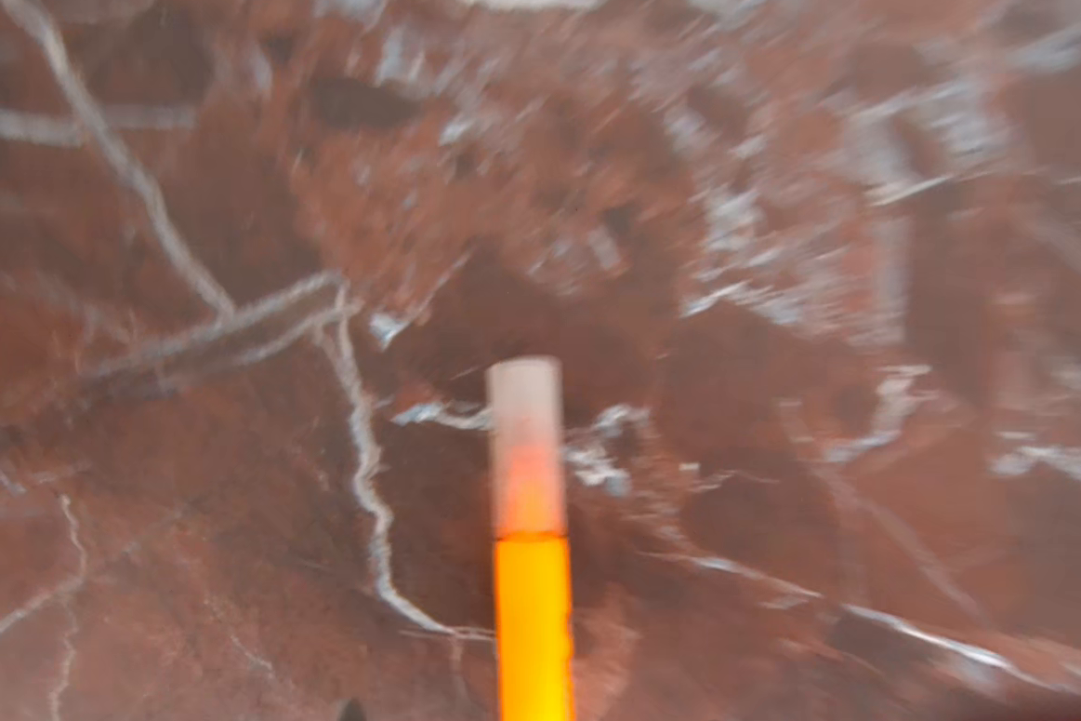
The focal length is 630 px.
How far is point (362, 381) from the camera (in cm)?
14.3
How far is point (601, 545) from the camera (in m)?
0.14
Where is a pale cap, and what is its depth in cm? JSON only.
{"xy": [524, 421], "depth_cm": 13.6}
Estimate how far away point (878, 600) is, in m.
0.15
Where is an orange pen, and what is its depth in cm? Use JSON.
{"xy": [532, 622], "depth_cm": 12.9}
